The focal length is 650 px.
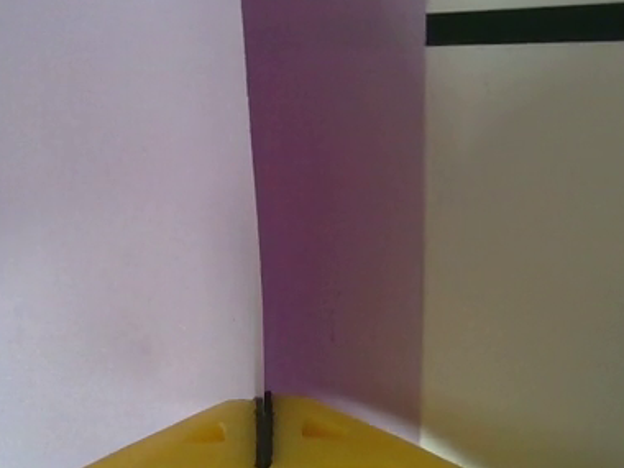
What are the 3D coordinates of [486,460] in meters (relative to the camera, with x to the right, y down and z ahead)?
(0.024, 0.031, 0.094)

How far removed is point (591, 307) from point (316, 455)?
1.45 inches

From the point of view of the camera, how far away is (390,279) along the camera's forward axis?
0.309ft

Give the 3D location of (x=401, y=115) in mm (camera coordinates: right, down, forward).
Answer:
(12, -16, 86)

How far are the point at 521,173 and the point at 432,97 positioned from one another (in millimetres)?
14

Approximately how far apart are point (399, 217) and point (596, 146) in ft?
0.086

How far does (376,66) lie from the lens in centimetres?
8.6

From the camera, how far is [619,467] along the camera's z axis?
0.084 meters

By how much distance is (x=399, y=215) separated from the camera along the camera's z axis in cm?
9.0

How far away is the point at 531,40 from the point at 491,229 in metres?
0.023

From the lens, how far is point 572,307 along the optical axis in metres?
0.082

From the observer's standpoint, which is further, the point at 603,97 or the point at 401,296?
the point at 401,296

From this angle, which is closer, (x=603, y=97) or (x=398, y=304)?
(x=603, y=97)

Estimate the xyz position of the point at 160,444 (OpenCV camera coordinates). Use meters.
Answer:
(-0.018, 0.025, 0.076)

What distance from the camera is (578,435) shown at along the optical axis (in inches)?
3.39

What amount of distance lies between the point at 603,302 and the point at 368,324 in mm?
32

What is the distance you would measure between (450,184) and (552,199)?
12 millimetres

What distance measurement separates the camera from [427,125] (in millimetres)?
84

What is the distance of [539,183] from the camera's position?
7.9 centimetres

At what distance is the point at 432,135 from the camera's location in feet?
0.277
